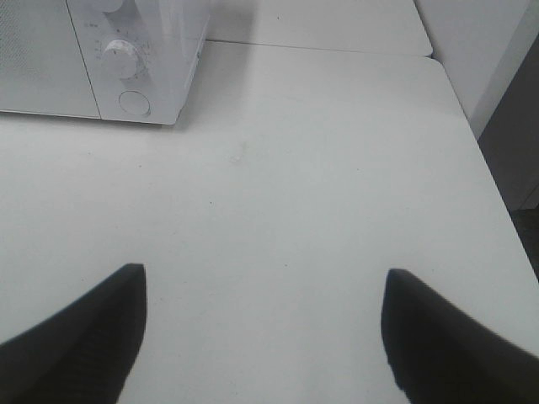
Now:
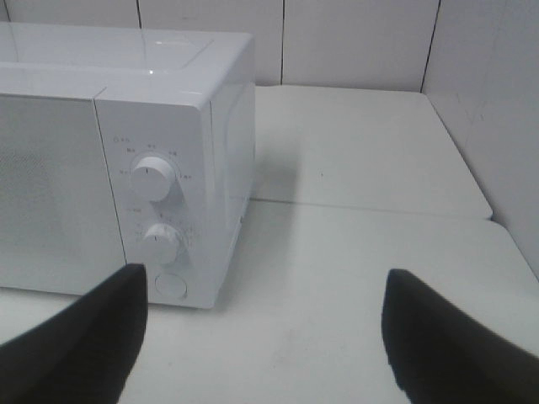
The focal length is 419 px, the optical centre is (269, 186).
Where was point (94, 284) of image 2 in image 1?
[63, 104]
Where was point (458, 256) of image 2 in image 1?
[395, 86]
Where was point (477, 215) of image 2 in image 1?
[418, 52]
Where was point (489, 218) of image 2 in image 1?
[429, 56]
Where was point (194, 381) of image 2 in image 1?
[162, 179]
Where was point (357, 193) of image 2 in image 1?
[311, 34]
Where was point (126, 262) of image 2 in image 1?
[90, 81]
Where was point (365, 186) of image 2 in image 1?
[319, 28]
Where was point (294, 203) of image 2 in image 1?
[249, 43]
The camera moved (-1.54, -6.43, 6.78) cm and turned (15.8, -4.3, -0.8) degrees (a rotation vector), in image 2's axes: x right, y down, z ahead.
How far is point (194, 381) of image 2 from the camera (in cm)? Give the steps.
Same point in image 1: (162, 179)
Lens distortion: small
With the camera's turn undone = (162, 179) rotated by (-15.8, 4.3, 0.8) degrees = (191, 295)
Disparity in y = 295 - 381 = -86 px
Pixels from centre = 295 - 186 = 109 px
Depth = (focal length * move down - pixels from centre * move ahead) / disparity = (419 * (-6.43) - 109 * 6.78) / (-86) = (-2694.17 - 739.02) / (-86) = -3433.19 / (-86) = 39.9 cm
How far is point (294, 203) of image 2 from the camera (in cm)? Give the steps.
Same point in image 1: (249, 43)
Lens distortion: small
With the camera's turn undone = (249, 43) rotated by (-15.8, 4.3, 0.8) degrees = (282, 164)
Disparity in y = 164 - 203 = -39 px
Pixels from centre = 164 - 186 = -22 px
Depth = (focal length * move down - pixels from centre * move ahead) / disparity = (419 * (-6.43) - (-22) * 6.78) / (-39) = (-2694.17 - (-149.16)) / (-39) = -2545.01 / (-39) = 65.3 cm
